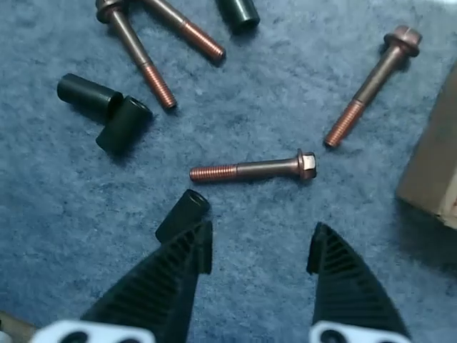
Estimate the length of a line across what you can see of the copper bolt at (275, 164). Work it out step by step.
Actual size ≈ 6.5 cm
Edge pixels: (205, 166), (315, 164)
Size in the image = √((315 - 205)² + (166 - 164)²) = 110 px
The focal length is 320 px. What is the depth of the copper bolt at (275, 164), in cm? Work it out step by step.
Distance from the camera = focal length · actual size / size in the image = 320 · 6.5 / 110 = 18.9 cm
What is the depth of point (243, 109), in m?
0.195
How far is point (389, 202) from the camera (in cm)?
18.8
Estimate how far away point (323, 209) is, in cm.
19.3
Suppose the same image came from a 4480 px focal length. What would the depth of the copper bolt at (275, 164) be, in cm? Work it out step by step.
Distance from the camera = focal length · actual size / size in the image = 4480 · 6.5 / 110 = 264.7 cm
